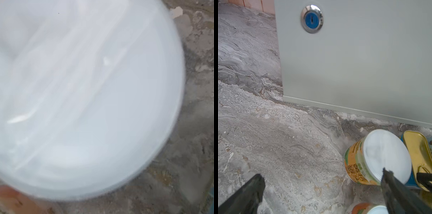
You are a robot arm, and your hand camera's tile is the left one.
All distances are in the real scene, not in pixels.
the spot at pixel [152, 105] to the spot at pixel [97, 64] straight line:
2 centimeters
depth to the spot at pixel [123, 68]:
8 centimeters
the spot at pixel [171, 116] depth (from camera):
8 centimeters
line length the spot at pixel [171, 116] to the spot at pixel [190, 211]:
10 centimeters
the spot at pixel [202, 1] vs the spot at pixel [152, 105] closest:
the spot at pixel [152, 105]
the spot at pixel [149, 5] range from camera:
9 centimeters
